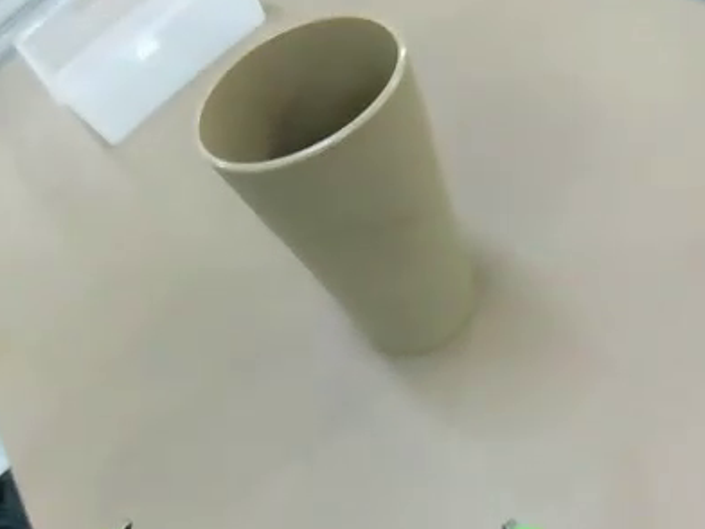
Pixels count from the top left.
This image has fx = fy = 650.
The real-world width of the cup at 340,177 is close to 75 millimeters.
